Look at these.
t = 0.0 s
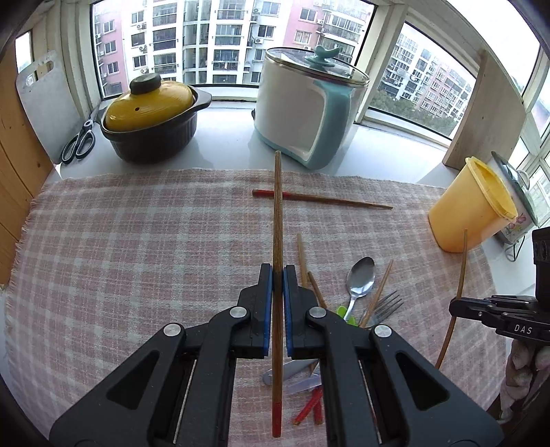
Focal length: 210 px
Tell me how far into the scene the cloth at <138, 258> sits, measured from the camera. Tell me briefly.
About 19.9 centimeters.

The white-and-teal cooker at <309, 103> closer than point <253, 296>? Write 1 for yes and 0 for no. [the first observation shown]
0

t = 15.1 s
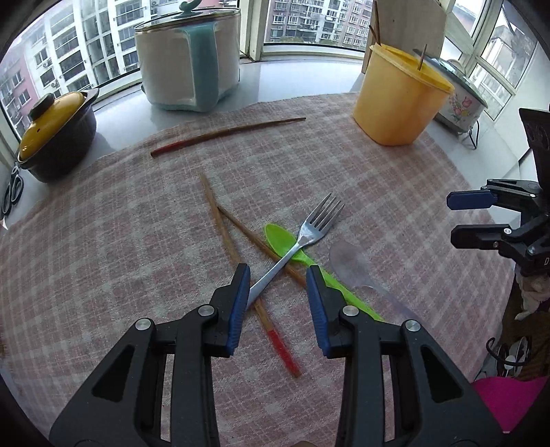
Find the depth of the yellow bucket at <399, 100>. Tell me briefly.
Somewhere near 21.5 centimeters.

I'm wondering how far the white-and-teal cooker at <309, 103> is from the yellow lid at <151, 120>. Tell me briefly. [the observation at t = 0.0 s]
They're about 20.5 centimeters apart.

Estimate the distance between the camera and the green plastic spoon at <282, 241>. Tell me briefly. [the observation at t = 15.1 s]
Depth: 19.1 centimeters.

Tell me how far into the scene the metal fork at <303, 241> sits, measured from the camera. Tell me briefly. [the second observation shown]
Around 19.6 centimeters.

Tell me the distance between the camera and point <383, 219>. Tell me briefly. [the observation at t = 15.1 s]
Maybe 22.3 centimeters.

